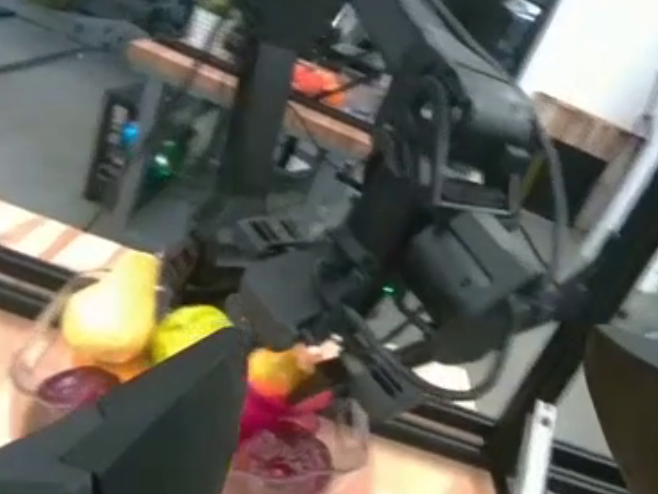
(1) Please compare point 219,76 and point 292,36 and say which is nearer to the camera.
1. point 219,76
2. point 292,36
Solution: 2. point 292,36
(2) Please compare point 4,312 and point 68,373 and say which is nearer to the camera.
1. point 68,373
2. point 4,312
Solution: 1. point 68,373
(3) Please compare point 6,344 and point 424,153 and say which is nearer to the camera.
1. point 6,344
2. point 424,153
Solution: 2. point 424,153
(4) Looking at this photo, what's the depth of point 483,117?
1. 314 millimetres
2. 558 millimetres
Solution: 1. 314 millimetres
